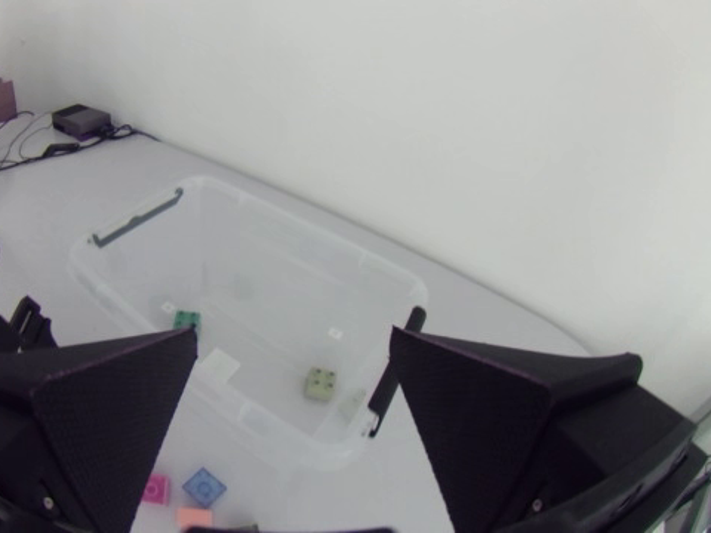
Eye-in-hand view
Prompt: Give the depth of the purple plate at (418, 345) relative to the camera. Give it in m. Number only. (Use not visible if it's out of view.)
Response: not visible

Prompt: Camera-to-point at (366, 178) range (m)? Number only.
Response: 0.620

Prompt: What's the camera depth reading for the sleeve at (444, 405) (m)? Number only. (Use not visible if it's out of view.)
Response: not visible

Prompt: Where in the image do you see a pale green brick, and how far from the camera (in m)? (Use not visible if it's out of view.)
Response: (322, 384), 0.369 metres

